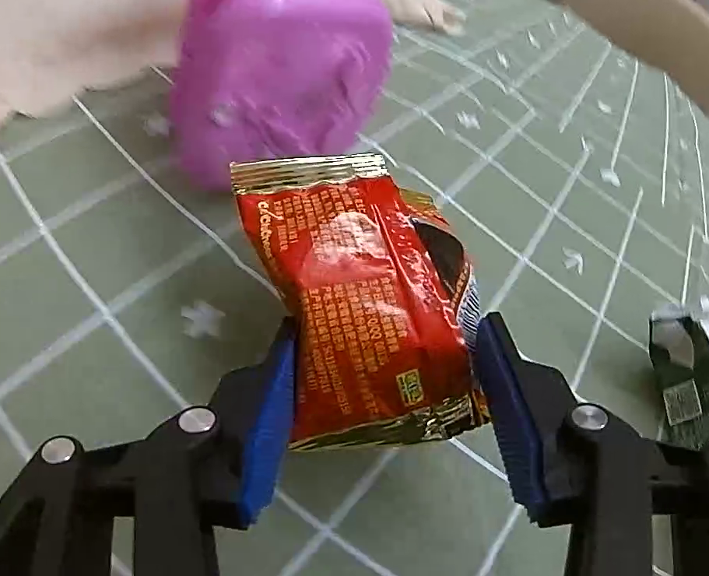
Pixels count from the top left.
Looking through the camera, point (321,479) is about 13.4 centimetres away.
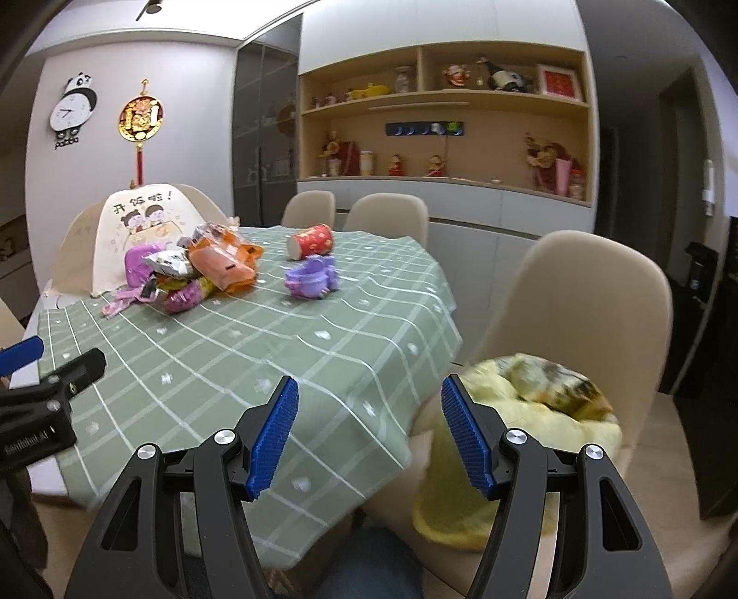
Looking through the camera, point (471,212) is about 120.1 centimetres away.
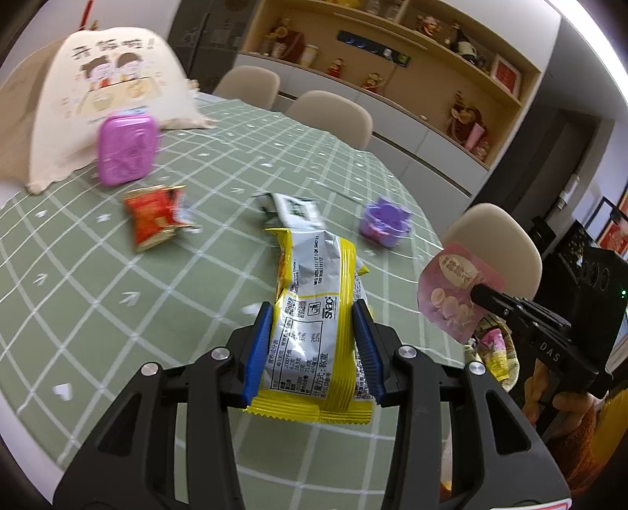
Looking through the camera, point (325,323) is about 11.1 centimetres away.
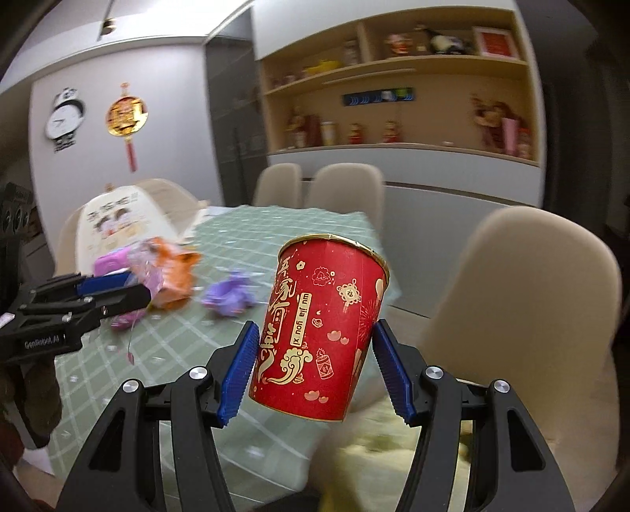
Looking through the camera, point (246,116) is about 161.8 centimetres away.
